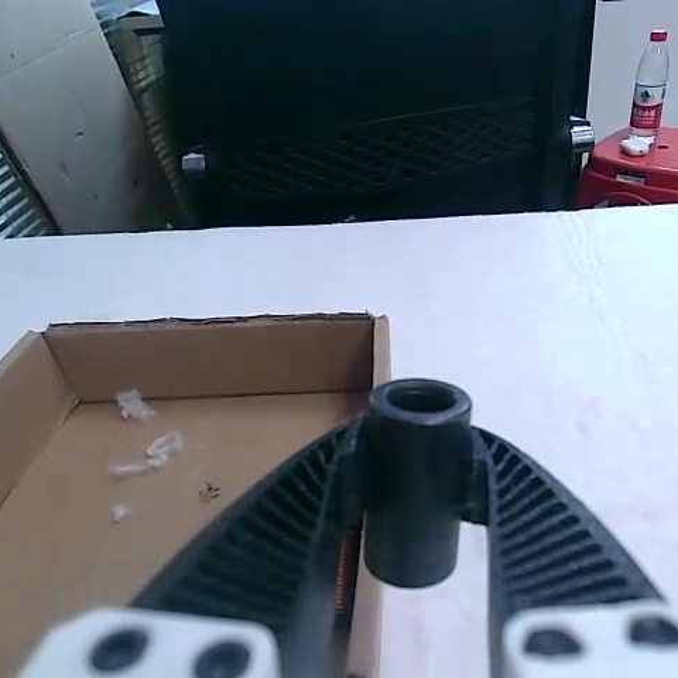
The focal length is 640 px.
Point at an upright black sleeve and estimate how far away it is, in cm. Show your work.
Position in the image: (418, 473)
Opposite edges: (418, 379), (418, 588)
Size in pixels = 588 − 379 = 209 px
Actual size ≈ 4.3 cm
Distance = focal length × actual size / size in pixels = 640 × 4.3 / 209 = 13.2 cm
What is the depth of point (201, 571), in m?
0.088
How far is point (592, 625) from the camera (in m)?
0.076
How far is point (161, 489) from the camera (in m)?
0.268
